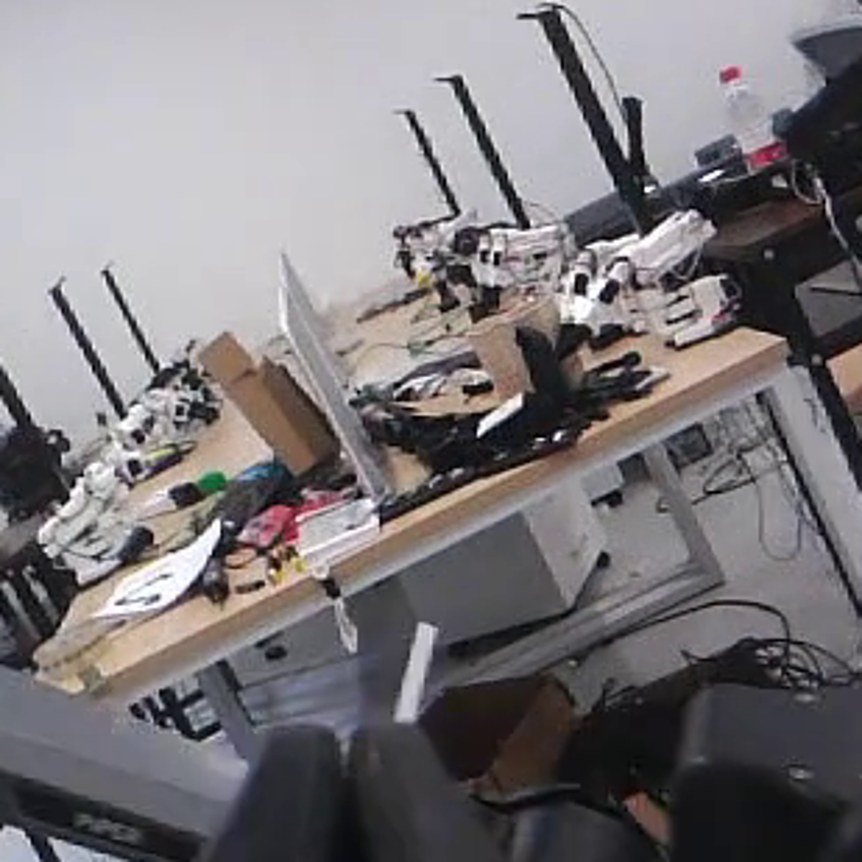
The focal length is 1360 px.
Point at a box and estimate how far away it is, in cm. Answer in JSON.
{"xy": [263, 391], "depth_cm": 234.8}
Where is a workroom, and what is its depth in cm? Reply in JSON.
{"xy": [330, 509], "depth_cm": 210.0}
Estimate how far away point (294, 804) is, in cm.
10.0
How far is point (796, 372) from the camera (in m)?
2.028
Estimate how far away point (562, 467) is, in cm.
190.0
